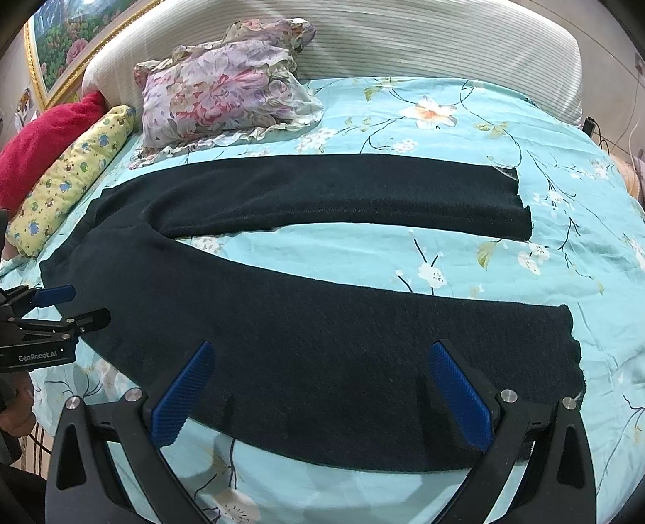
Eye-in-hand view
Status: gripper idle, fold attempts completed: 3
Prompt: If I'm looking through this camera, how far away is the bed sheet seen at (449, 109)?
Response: Close to 35.0 cm.

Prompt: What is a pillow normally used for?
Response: Resting the head

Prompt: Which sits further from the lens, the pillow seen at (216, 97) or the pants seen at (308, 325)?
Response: the pillow

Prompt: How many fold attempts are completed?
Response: 3 fold attempts have been completed.

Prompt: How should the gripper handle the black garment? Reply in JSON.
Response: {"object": "black pants", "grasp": "pinch the fabric at the leg hems", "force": "gentle but firm", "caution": "avoid catching the sheet underneath"}

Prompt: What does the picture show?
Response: Black pants lie spread out on a bed with a light blue floral sheet and several pillows, with black and blue gripper jaws in the foreground.

